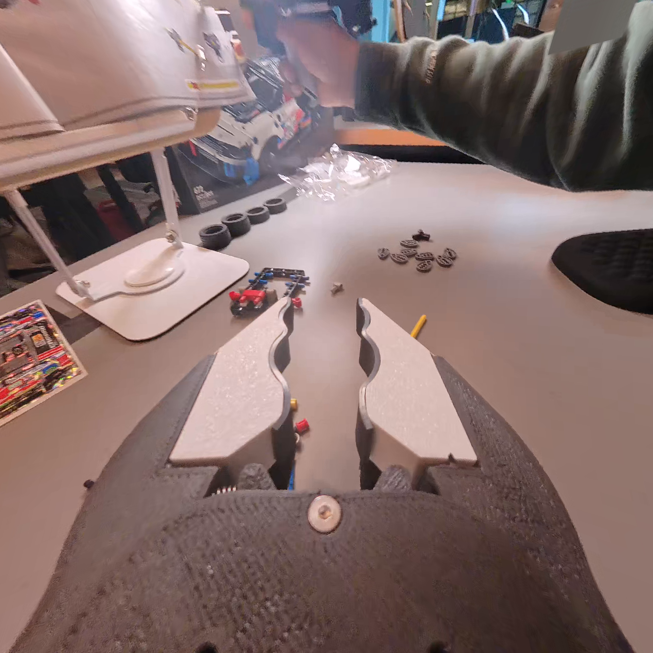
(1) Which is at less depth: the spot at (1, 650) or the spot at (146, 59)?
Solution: The spot at (1, 650)
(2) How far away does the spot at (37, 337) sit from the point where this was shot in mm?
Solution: About 299 millimeters
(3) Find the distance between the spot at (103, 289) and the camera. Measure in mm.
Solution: About 342 millimeters
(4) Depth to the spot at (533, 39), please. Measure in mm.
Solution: About 252 millimeters
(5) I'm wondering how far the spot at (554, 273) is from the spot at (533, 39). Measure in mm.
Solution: About 220 millimeters
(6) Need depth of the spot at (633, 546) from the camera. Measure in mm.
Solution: About 136 millimeters
